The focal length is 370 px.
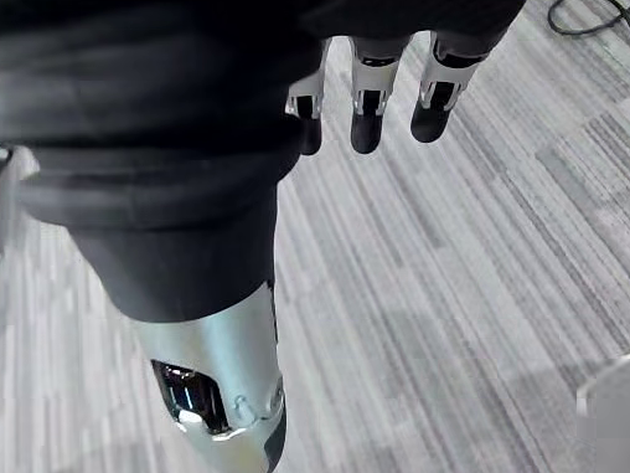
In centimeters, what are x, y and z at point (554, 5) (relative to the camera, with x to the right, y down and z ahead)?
(43.4, -41.8, 68.8)

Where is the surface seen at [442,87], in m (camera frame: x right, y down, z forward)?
(0.048, -0.057, 0.144)

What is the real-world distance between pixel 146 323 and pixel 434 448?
638mm

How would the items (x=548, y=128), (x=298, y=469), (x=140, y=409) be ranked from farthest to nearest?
1. (x=140, y=409)
2. (x=298, y=469)
3. (x=548, y=128)

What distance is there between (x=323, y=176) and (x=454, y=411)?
1.616ft

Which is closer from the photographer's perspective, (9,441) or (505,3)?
(505,3)

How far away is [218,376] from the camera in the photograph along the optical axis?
0.228 ft

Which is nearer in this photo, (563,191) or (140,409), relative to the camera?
(563,191)

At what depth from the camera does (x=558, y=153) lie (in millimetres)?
592

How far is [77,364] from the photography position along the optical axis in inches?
46.90

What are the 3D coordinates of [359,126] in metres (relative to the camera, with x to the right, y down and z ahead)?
(0.021, -0.053, 0.181)

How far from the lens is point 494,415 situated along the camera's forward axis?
551mm

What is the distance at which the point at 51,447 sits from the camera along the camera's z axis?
1.192m

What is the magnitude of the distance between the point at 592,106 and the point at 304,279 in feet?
1.853

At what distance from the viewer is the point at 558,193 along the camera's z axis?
576 mm

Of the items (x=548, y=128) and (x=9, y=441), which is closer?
(x=548, y=128)

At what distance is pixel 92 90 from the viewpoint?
46 millimetres

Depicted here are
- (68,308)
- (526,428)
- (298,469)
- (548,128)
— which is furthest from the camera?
(68,308)

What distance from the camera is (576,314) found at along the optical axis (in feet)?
1.729

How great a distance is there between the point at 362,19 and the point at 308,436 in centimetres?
75.3

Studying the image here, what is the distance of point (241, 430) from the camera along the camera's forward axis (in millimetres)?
77

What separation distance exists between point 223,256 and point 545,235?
2.025 ft

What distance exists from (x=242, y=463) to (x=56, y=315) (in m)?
1.543
